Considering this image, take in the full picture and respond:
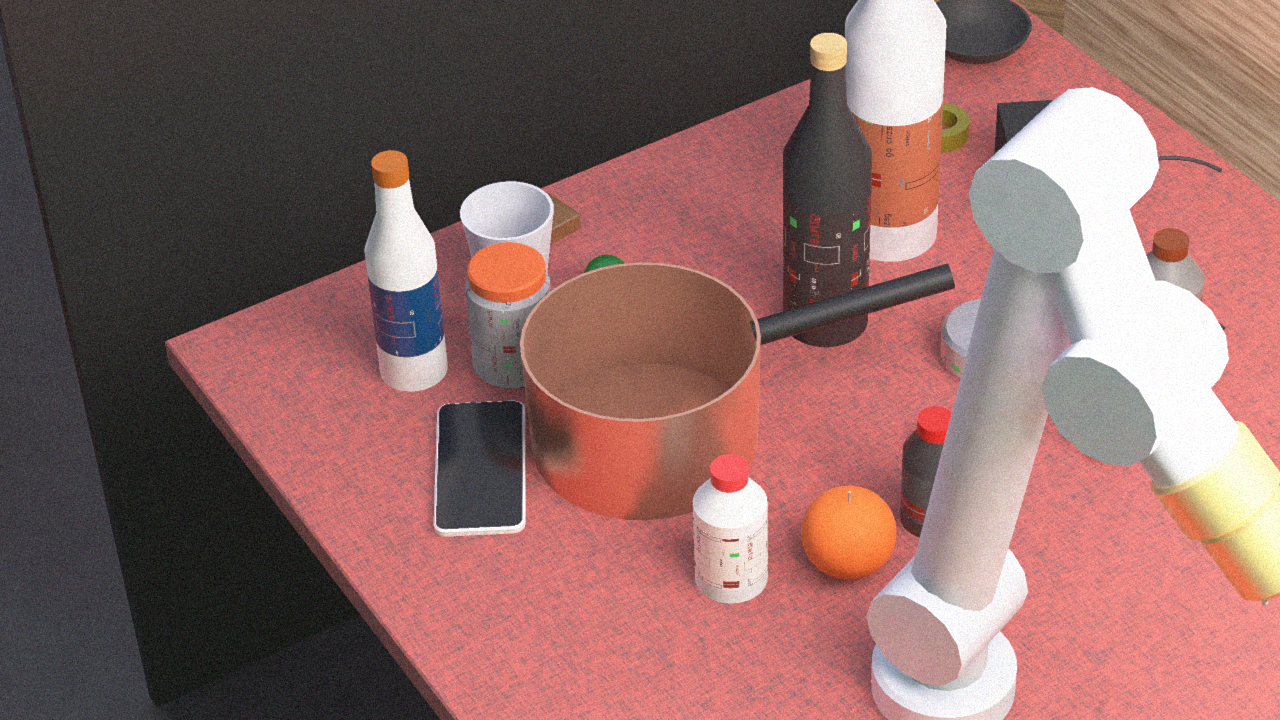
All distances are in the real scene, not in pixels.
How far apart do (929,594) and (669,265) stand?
457 millimetres

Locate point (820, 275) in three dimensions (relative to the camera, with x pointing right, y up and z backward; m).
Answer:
(0.156, 0.073, -2.444)

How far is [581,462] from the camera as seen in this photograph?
7.604ft

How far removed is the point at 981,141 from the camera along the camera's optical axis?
8.903ft

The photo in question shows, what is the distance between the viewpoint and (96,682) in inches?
126.54

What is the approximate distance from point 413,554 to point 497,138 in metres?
0.759

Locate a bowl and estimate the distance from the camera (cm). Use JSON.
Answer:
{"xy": [983, 29], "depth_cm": 284.5}

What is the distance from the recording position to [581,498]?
2.349 metres

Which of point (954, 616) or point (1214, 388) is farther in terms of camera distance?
point (1214, 388)

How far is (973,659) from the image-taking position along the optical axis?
2109 mm

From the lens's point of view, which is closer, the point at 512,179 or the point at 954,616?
the point at 954,616

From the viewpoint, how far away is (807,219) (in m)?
2.408

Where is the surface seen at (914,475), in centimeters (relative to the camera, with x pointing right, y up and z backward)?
(22.2, -9.3, -227.7)

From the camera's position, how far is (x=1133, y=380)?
69.83 inches

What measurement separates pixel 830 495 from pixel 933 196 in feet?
1.340

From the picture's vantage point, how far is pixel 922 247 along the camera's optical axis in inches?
101.81

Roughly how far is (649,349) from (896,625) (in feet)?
1.507

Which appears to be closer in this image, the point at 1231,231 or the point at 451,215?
the point at 1231,231
